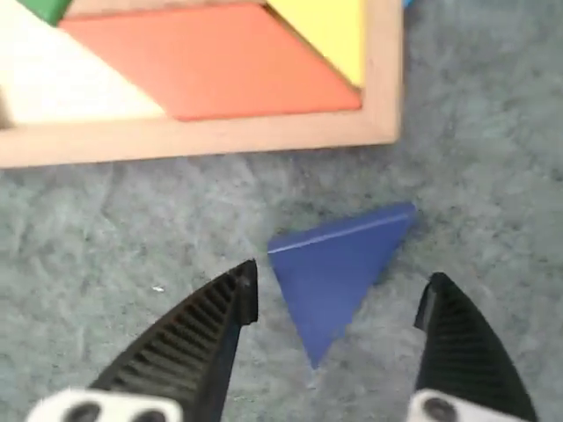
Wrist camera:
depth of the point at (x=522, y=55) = 105 millimeters.
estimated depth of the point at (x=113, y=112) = 110 millimeters.
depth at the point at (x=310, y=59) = 97 millimeters.
